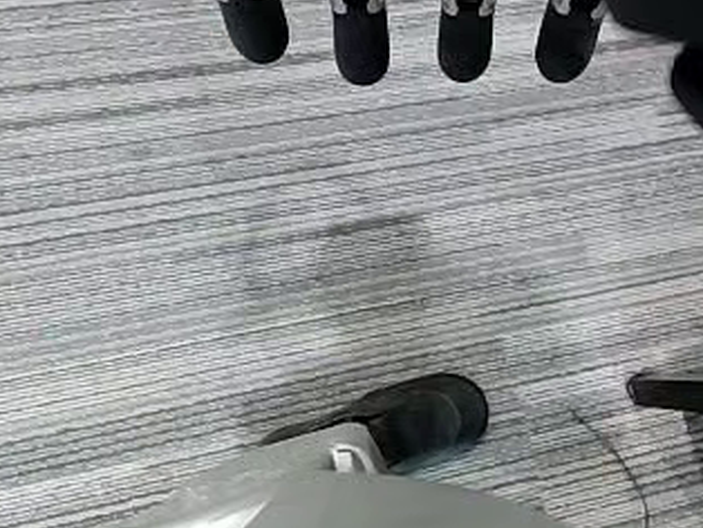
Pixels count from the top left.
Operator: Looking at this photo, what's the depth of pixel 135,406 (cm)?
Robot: It's about 58.0 cm away.
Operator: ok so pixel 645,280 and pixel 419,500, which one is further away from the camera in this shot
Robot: Pixel 645,280.
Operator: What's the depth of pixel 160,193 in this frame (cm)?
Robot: Pixel 160,193 sits about 60.7 cm away.
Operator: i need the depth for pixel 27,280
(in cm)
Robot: The depth is 58.8 cm.
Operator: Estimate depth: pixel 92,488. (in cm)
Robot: The depth is 56.9 cm.
